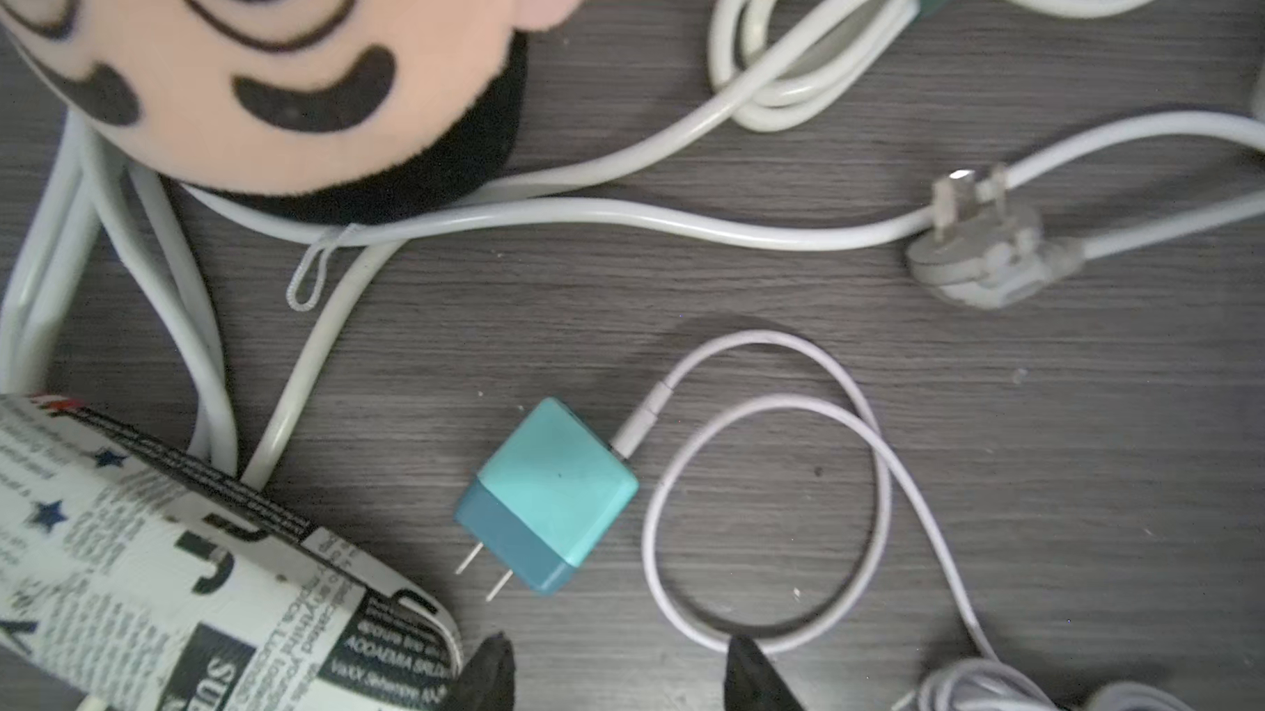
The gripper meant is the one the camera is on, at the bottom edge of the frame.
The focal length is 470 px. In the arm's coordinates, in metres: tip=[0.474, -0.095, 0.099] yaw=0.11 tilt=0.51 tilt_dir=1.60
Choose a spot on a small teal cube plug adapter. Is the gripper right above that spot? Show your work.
Small teal cube plug adapter: at (552, 488)
Going straight down, the gripper lands at: (599, 560)
Gap right in the picture: about -0.015 m
Gap up in the picture: about 0.029 m
Picture right, in the arm's axes = (cos(yaw), sin(yaw)) = (cos(0.11), sin(0.11)) = (0.994, 0.110)
Picture up, in the arm's axes = (-sin(yaw), cos(yaw)) = (-0.110, 0.994)
Move = gap right * picture right + gap up * picture up = -0.015 * (0.994, 0.110) + 0.029 * (-0.110, 0.994) = (-0.018, 0.027) m
Target = tip + move = (0.474, -0.095) + (-0.018, 0.027) = (0.456, -0.068) m
Distance to move = sqrt((-0.018)^2 + 0.027^2) = 0.032 m
Lined up (within 0.02 m)? 0.032 >= 0.02, so no
